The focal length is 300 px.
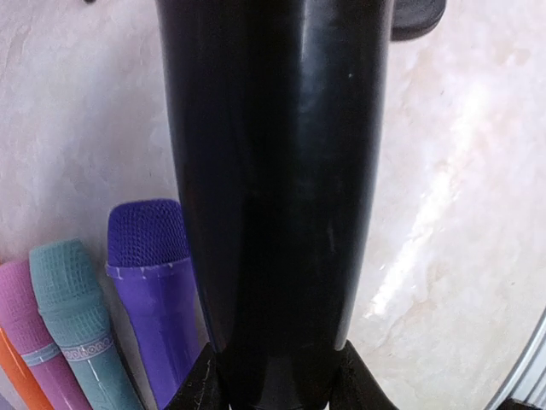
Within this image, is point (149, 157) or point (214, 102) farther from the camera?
point (149, 157)

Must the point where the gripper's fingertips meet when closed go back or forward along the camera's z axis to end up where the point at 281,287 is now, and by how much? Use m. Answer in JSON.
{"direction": "back", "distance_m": 0.042}

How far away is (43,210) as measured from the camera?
0.176 m

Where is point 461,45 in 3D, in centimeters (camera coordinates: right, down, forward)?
(13.3, -11.3, 16.4)

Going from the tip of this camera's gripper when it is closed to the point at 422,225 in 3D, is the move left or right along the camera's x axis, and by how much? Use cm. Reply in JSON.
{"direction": "right", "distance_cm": 8.7}

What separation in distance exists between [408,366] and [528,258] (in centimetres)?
11.7

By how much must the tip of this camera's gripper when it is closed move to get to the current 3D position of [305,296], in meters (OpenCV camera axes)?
(0.005, -0.034, -0.040)

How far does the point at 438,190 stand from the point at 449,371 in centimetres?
12.6

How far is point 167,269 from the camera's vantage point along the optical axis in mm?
136

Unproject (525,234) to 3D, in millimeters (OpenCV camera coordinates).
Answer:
(179, 21, 161)

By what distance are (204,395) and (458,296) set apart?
17.0cm

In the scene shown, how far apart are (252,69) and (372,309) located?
163 millimetres

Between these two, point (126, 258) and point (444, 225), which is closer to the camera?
point (126, 258)

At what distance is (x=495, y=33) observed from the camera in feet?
0.534

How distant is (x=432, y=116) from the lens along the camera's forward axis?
0.165 meters

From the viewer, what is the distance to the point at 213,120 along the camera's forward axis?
0.141 ft

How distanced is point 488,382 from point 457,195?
14.9 cm

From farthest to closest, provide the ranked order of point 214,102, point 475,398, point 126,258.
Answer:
1. point 475,398
2. point 126,258
3. point 214,102

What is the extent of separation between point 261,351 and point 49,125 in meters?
0.222

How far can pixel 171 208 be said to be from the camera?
14.8 cm

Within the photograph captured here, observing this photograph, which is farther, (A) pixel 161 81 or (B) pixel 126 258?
(A) pixel 161 81

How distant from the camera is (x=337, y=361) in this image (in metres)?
0.071

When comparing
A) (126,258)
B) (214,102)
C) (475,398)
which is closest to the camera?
(214,102)

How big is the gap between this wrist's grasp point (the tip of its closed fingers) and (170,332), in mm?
73

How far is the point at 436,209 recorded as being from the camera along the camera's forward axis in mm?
165

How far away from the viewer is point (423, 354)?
0.164 metres

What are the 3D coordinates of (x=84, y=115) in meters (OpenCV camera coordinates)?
(-0.133, -0.062, 0.175)
